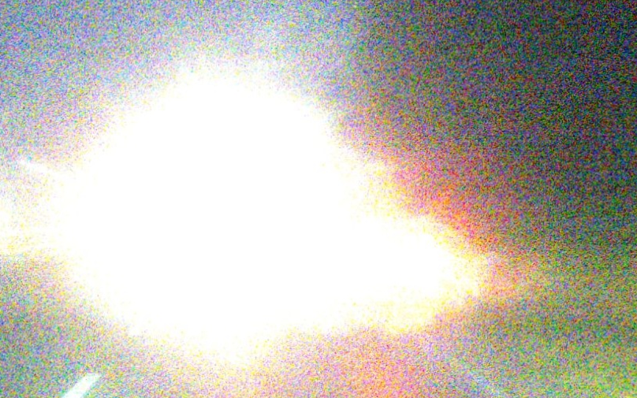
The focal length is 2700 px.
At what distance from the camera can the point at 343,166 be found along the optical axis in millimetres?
29631

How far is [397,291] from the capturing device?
29.5m

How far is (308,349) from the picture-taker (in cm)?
2950

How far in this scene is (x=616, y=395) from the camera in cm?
2006

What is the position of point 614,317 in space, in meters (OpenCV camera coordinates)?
(3.54, 1.41, 32.27)

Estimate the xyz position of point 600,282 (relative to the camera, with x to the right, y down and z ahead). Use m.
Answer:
(3.79, 1.11, 36.36)

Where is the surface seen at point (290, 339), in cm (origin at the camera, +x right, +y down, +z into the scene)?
(-30, 153, 2949)

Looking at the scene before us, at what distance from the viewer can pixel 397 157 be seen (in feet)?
97.3

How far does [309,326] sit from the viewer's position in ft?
96.7

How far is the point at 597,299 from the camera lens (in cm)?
3479

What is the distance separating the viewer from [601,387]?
20.7 metres

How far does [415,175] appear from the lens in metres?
29.6
